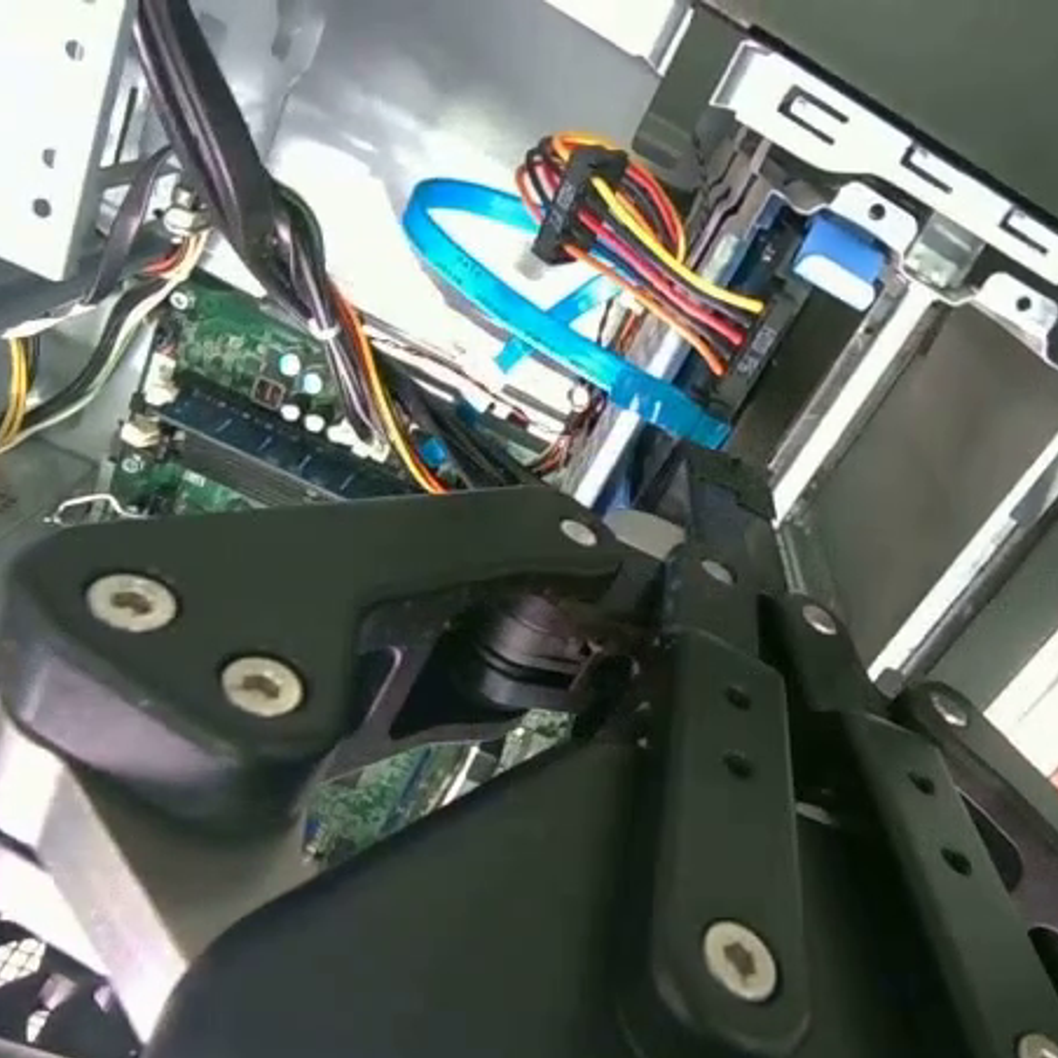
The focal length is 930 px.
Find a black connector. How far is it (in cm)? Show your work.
Position in the image: (562, 228)
Endpoints: (553, 263), (604, 149)
Size in the image = sqrt((604 - 553)^2 + (263 - 149)^2) = 125 px
Physical size: about 2.5 cm
Depth = focal length * physical size / size in the image = 930 * 2.5 / 125 = 18.6 cm
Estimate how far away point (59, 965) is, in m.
0.338
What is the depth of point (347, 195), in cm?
32.6
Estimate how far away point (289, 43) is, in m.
0.251
